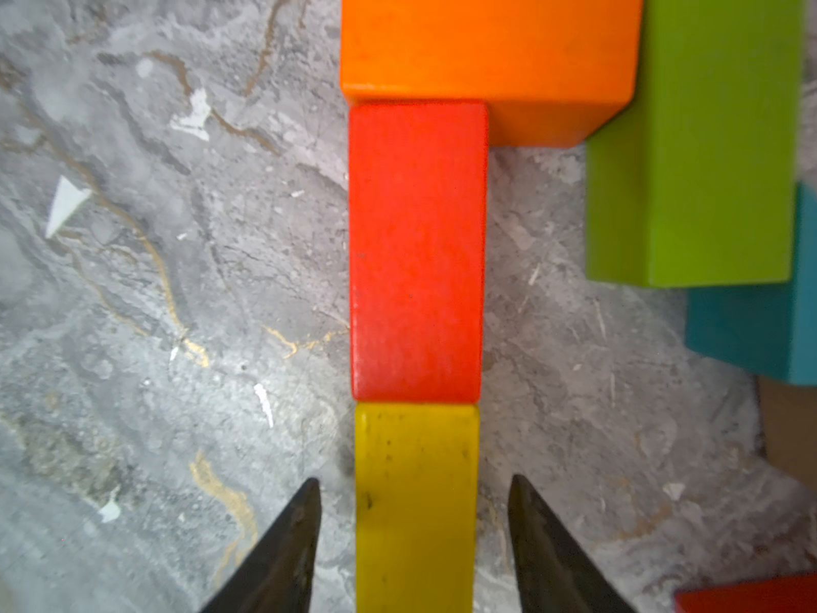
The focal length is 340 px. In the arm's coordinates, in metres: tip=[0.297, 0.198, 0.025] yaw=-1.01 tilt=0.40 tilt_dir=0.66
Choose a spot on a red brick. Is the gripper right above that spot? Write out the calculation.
Red brick: pixel (418, 249)
Where the gripper would land: (420, 497)
Gap right in the picture ~ -0.001 m
Gap up in the picture ~ 0.063 m
Picture right, in the arm's axes = (cos(yaw), sin(yaw)) = (cos(-1.01), sin(-1.01)) = (0.532, -0.847)
Picture up, in the arm's axes = (-sin(yaw), cos(yaw)) = (0.847, 0.532)
Move = gap right * picture right + gap up * picture up = -0.001 * (0.532, -0.847) + 0.063 * (0.847, 0.532) = (0.053, 0.034) m
New position = tip + move = (0.297, 0.198) + (0.053, 0.034) = (0.350, 0.232) m
Distance to move = sqrt(0.053**2 + 0.034**2) = 0.063 m
Lined up (within 0.02 m)? 0.063 >= 0.02, so no
